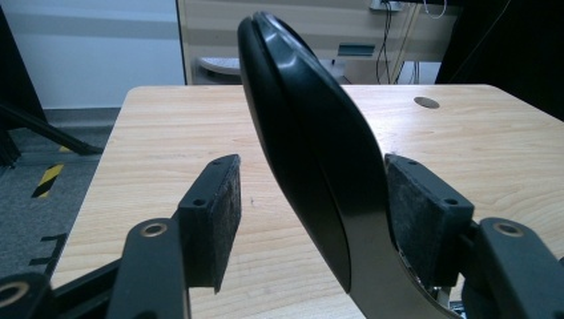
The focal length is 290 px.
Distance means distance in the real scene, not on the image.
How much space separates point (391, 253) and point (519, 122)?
24.65 inches

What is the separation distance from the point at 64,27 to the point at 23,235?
0.811 metres

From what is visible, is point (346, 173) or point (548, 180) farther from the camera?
point (548, 180)

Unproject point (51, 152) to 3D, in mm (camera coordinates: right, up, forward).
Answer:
(-989, 29, 1223)

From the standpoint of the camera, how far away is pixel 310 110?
0.214 ft

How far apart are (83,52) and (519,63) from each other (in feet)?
6.274

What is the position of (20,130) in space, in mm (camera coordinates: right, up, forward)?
(-1145, 123, 1251)

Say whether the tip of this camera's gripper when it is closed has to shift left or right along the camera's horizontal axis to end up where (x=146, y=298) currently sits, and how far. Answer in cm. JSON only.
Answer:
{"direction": "left", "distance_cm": 3.2}

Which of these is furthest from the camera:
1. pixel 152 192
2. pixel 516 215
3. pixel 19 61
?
pixel 19 61

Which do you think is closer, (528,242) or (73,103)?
(528,242)

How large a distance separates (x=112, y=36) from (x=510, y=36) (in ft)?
5.638

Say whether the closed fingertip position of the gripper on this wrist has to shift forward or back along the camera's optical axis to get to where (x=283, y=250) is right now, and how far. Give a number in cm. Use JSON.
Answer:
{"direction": "forward", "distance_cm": 15.5}

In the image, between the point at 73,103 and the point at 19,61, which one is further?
the point at 73,103

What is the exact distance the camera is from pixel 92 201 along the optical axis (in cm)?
29.0

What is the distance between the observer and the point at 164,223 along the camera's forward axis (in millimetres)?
69

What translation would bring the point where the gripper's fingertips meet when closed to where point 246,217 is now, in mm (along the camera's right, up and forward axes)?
(-46, -52, 181)

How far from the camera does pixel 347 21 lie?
4.845 ft

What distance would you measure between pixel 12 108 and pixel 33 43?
316mm

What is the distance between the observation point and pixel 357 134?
0.224 ft

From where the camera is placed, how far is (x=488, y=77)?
4.516 feet

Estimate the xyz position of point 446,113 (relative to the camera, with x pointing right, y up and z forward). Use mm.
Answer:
(308, 85, 541)

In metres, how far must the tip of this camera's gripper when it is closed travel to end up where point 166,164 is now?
0.276

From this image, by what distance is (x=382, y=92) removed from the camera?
1.937 feet

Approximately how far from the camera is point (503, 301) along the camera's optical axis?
0.052 meters

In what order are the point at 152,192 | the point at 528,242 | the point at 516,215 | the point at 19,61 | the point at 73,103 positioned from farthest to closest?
1. the point at 73,103
2. the point at 19,61
3. the point at 516,215
4. the point at 152,192
5. the point at 528,242

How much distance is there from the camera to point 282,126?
0.223 feet

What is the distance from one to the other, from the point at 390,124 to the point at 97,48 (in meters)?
1.289
